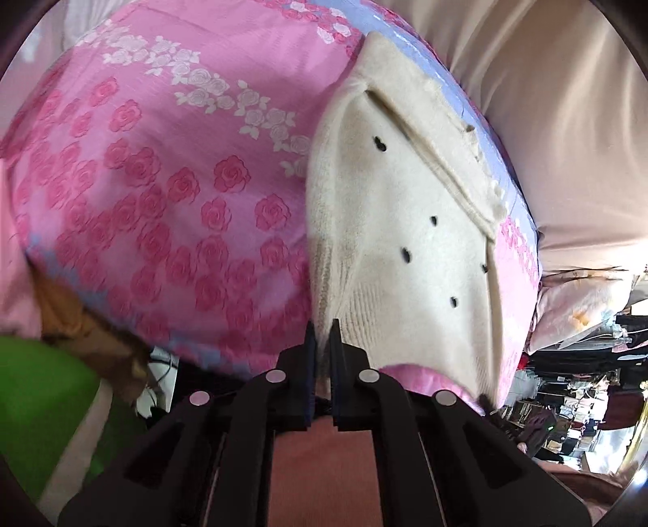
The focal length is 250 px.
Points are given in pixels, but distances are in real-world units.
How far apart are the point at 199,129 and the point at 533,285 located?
3.783 feet

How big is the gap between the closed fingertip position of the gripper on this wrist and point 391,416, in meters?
0.08

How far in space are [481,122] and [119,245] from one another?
0.89 m

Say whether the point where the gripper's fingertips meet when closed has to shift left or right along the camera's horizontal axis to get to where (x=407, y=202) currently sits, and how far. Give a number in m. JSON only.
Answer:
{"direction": "right", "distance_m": 0.084}

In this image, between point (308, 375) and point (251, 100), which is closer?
point (308, 375)

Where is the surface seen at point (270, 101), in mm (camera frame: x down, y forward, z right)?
(-182, 233, -60)

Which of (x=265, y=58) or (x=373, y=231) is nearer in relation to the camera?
(x=373, y=231)

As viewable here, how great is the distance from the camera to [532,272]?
0.74 metres

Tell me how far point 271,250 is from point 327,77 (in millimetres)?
248

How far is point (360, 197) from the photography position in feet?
0.62

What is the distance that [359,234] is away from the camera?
0.18 meters

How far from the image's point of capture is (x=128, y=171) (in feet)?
0.51

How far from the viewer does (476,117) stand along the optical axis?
54.2 cm

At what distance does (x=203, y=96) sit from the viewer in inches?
7.59

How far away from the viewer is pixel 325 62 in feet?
0.88

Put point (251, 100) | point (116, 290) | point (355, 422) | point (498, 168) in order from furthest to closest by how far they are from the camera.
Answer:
1. point (498, 168)
2. point (251, 100)
3. point (116, 290)
4. point (355, 422)

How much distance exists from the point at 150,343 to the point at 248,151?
7.99 inches

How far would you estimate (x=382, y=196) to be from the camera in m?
0.21

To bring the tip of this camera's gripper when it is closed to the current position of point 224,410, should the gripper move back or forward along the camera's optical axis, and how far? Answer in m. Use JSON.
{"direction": "back", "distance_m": 0.068}

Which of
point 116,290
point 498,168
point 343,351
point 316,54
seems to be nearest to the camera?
point 343,351

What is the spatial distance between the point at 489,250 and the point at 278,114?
1.357ft

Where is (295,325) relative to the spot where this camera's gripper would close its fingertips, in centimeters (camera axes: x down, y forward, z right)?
(2.7, 10.8, -2.7)

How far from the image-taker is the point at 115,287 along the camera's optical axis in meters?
0.15

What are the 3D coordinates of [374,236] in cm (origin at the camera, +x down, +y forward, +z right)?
(-2.1, 19.3, 4.0)

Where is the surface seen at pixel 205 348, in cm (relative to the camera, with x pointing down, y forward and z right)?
(7.6, 19.3, -10.5)

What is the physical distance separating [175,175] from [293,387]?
0.20 meters

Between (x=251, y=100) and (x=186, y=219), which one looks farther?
(x=251, y=100)
